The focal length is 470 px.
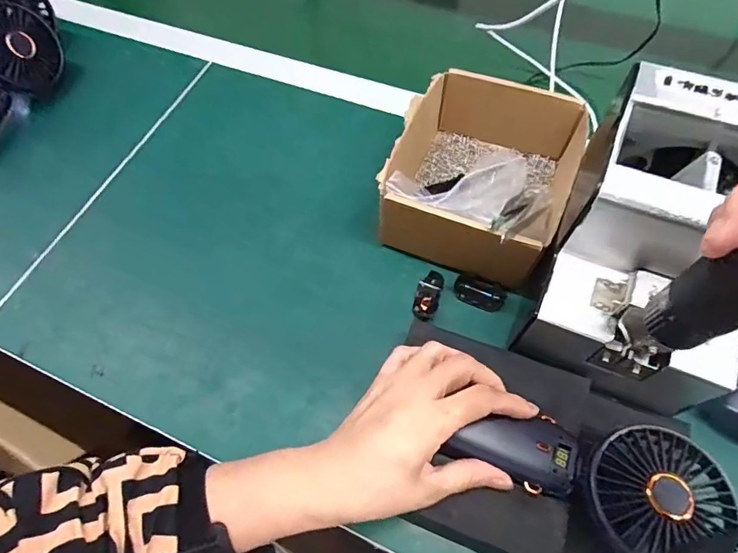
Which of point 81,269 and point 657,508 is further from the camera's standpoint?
point 81,269

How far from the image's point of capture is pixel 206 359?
1.307 ft

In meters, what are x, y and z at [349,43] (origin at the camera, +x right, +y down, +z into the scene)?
(-0.050, -0.561, 1.173)

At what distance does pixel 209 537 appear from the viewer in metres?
0.263

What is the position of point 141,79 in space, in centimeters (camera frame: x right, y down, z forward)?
(-37.7, -32.2, 77.0)

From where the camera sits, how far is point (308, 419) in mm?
375

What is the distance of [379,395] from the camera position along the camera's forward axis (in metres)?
0.316

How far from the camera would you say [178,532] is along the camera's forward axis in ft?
0.851

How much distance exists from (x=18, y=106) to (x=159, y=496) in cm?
60.9

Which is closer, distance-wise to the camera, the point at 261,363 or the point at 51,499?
the point at 51,499

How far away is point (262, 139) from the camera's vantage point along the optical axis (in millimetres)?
528

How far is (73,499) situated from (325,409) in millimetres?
185

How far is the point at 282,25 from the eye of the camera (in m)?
1.370

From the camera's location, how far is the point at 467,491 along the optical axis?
0.984ft

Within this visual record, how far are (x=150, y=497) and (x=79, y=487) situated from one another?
4.9 cm

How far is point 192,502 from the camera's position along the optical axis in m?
0.271

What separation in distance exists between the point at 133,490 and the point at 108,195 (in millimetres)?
350

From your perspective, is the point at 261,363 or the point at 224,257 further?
the point at 224,257

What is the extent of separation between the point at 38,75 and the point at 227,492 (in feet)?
2.060

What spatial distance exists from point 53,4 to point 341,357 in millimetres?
614

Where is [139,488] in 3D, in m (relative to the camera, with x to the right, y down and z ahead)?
(-0.140, 0.130, 0.268)

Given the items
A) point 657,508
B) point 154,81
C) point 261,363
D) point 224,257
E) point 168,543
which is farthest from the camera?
point 154,81

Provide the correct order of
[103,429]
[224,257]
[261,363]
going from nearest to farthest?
[261,363], [224,257], [103,429]
